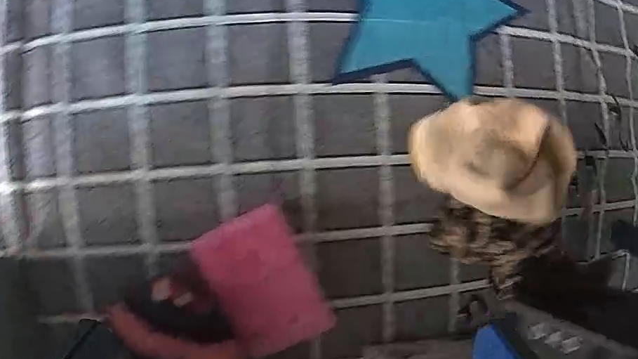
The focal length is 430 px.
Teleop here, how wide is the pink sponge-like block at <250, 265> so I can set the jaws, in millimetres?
Around 46 millimetres, I'd say.
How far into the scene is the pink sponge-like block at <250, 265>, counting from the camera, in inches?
It's about 8.2 inches away.
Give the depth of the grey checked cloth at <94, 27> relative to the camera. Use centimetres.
About 20.9 centimetres from the camera.
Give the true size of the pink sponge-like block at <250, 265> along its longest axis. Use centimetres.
Best guess, 7.2 centimetres.
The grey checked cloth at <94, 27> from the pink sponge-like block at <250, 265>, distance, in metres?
I get 0.157 metres.
